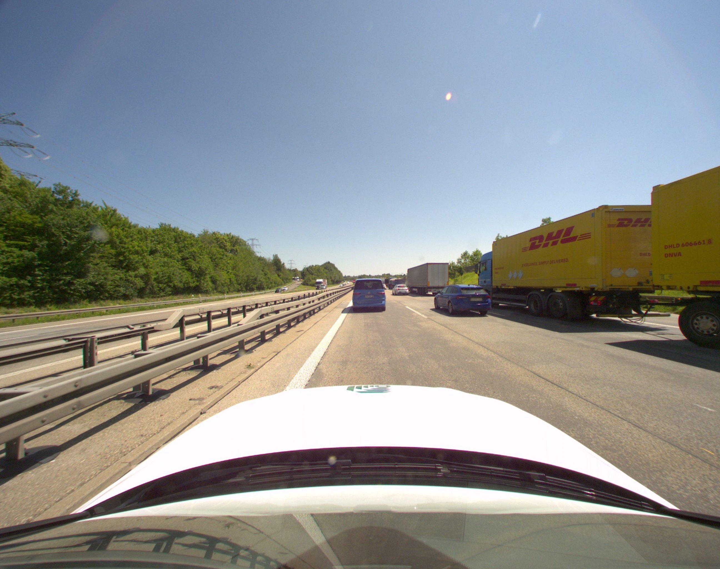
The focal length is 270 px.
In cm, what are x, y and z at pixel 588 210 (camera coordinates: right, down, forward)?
(766, -246, 924)

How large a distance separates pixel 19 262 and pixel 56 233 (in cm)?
321

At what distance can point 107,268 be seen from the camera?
1124 inches

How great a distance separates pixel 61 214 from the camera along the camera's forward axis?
24383 mm

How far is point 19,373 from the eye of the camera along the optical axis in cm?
525

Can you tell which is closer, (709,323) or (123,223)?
(709,323)

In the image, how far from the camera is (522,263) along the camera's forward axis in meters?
13.1

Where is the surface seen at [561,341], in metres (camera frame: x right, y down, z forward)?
(4.92, 1.45, 6.74)

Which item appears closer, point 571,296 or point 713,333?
point 713,333

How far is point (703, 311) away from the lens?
6.20m

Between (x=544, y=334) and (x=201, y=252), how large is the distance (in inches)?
2346

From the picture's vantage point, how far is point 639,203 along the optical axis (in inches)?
338

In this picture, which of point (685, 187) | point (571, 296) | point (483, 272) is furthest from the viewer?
point (483, 272)

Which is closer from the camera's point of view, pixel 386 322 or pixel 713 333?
pixel 713 333

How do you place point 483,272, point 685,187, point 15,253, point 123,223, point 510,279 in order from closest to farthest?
point 685,187, point 510,279, point 483,272, point 15,253, point 123,223

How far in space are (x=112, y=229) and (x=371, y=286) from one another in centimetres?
3385

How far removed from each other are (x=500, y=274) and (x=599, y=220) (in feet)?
21.8

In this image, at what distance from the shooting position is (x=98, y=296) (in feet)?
94.1

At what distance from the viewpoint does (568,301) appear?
10262 millimetres

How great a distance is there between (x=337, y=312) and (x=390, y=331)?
6861mm

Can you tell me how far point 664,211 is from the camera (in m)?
6.90

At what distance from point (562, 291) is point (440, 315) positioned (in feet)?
15.9

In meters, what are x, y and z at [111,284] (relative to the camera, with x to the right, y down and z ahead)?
(-27.66, 0.12, 29.41)
